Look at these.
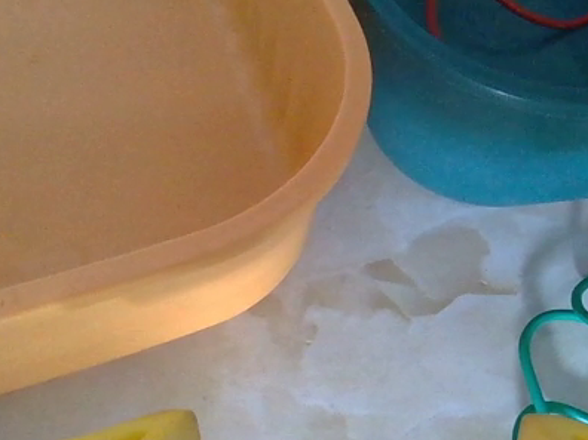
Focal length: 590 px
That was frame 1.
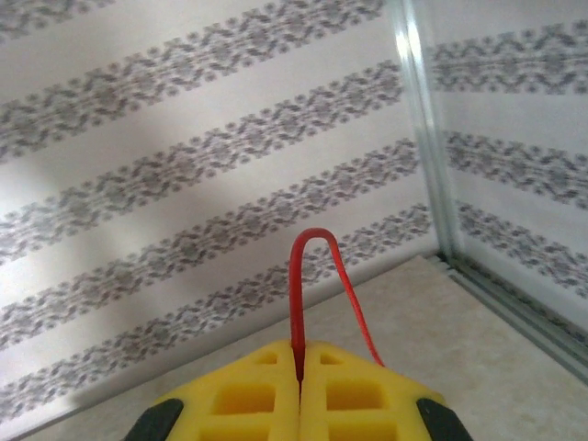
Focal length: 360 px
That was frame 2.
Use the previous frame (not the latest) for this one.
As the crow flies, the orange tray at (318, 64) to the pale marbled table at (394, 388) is 8.6cm.
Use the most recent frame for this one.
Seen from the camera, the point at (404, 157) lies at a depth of 65.4cm.
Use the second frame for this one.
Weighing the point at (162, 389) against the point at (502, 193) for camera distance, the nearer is the point at (502, 193).
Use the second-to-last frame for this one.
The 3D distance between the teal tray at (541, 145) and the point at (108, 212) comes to 12.2cm.
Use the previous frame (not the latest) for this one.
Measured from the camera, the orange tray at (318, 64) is 14.3cm away.
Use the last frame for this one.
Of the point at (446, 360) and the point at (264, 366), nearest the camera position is the point at (264, 366).
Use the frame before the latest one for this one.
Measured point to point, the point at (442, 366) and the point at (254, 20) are 12.6cm apart.
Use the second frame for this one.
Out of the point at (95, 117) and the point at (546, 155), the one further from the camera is the point at (95, 117).
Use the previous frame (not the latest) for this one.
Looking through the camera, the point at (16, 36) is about 21.0cm away.
